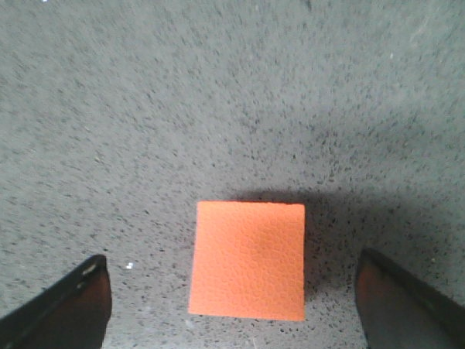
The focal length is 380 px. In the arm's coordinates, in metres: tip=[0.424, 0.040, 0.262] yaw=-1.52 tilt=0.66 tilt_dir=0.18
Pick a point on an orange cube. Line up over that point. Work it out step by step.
Orange cube: at (248, 247)
Spot straight below the gripper: (257, 285)
Gap right in the image ≈ -0.004 m
Gap up in the image ≈ 0.020 m
Image right, in the arm's axes = (cos(yaw), sin(yaw)) = (cos(-1.52), sin(-1.52)) = (0.051, -0.999)
Image up, in the arm's axes = (-sin(yaw), cos(yaw)) = (0.999, 0.051)
Move = gap right · image right + gap up · image up = -0.004 · (0.051, -0.999) + 0.020 · (0.999, 0.051) = (0.020, 0.005) m
New position = tip + move = (0.424, 0.040) + (0.020, 0.005) = (0.444, 0.045) m
Distance to move = √(0.020² + 0.005²) = 0.021 m
Lined up before the move (within 0.02 m)? 0.021 ≥ 0.02, so no
